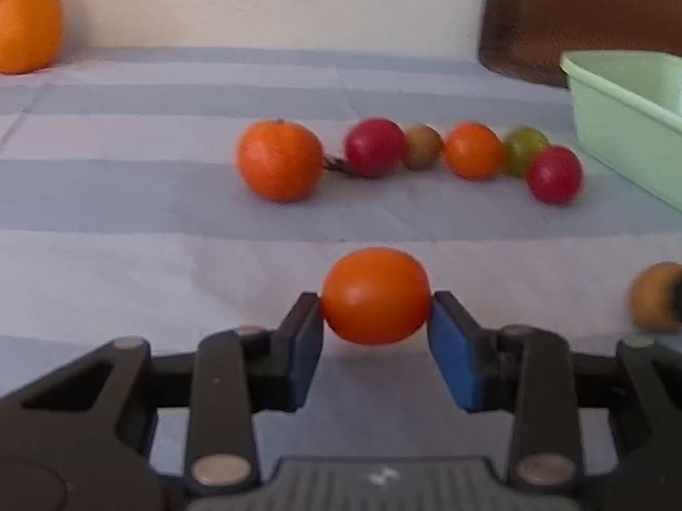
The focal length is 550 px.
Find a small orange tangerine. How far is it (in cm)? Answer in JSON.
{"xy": [376, 295], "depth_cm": 14.3}
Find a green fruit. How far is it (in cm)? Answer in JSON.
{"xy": [525, 150], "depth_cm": 28.4}
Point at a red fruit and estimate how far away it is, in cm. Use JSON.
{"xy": [553, 173], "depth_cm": 26.4}
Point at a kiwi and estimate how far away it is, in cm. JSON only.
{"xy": [424, 146], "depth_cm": 28.1}
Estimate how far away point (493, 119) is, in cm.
37.1
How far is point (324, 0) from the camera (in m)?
0.487
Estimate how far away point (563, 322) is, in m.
0.197
